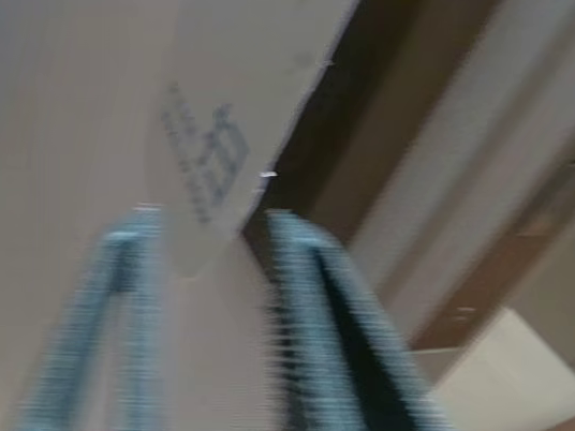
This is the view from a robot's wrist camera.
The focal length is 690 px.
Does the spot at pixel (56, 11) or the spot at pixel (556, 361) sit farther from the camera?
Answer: the spot at pixel (556, 361)
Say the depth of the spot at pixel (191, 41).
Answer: 24.1 cm
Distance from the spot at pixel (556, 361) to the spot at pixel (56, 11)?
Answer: 78.3 cm
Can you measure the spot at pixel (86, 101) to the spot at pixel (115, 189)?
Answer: 8.7 cm
